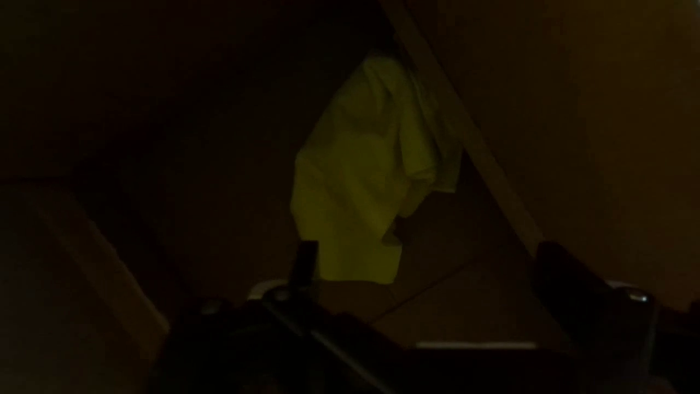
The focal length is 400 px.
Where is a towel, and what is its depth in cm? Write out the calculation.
Pixel: (355, 180)
Edge pixels: (309, 135), (416, 208)
Apparent size = √((416 - 309)² + (208 - 135)²) = 130 px
Physical size ≈ 12.1 cm
Depth = focal length · physical size / apparent size = 400 · 12.1 / 130 = 37.2 cm
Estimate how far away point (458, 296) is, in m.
0.417
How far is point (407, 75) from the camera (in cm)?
33.1
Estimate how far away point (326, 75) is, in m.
0.388
